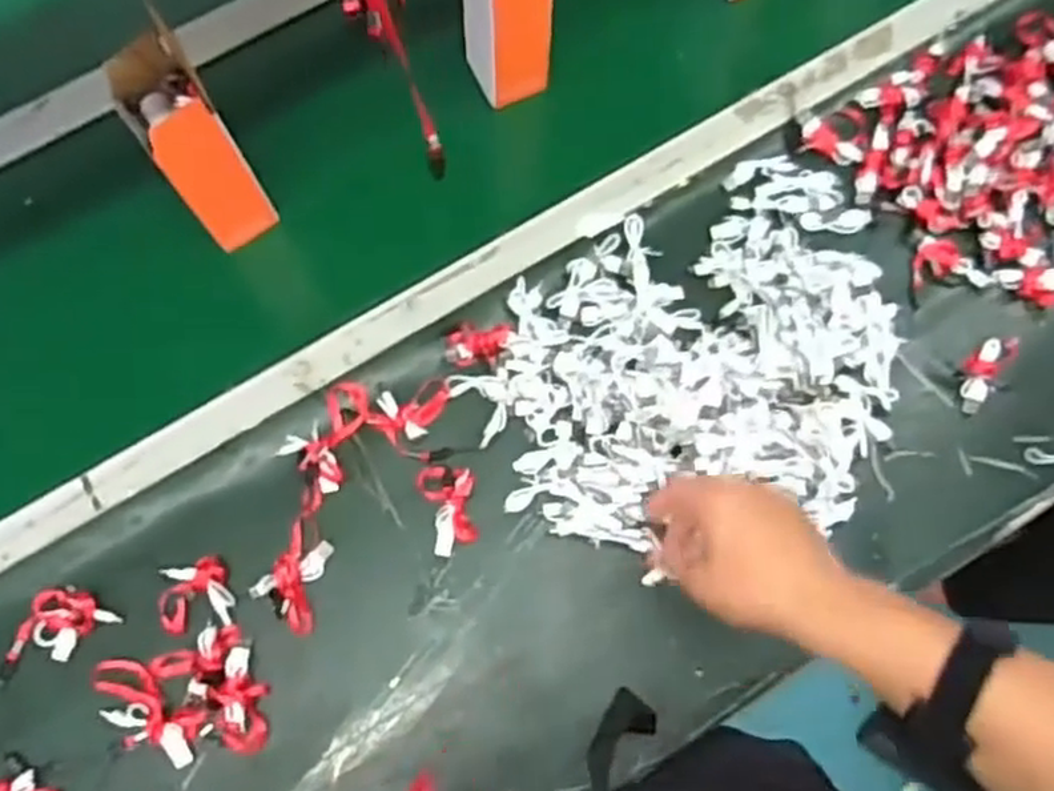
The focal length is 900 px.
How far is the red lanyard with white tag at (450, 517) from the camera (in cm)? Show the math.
Endpoints: (442, 465), (447, 558)
Actual span ≈ 7.7 cm
Apparent span = sqrt((447 - 442)^2 + (558 - 465)^2) = 93 px
Distance from the camera = focal length * actual span / apparent span = 900 * 7.7 / 93 = 74.5 cm
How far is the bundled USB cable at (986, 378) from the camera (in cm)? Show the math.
Endpoints: (1014, 337), (963, 413)
Actual span ≈ 7.8 cm
Apparent span = sqrt((1014 - 963)^2 + (413 - 337)^2) = 92 px
Distance from the camera = focal length * actual span / apparent span = 900 * 7.8 / 92 = 76.3 cm
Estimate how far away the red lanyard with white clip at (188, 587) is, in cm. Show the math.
Endpoints: (158, 610), (233, 594)
Actual span ≈ 6.2 cm
Apparent span = sqrt((233 - 158)^2 + (610 - 594)^2) = 77 px
Distance from the camera = focal length * actual span / apparent span = 900 * 6.2 / 77 = 72.5 cm
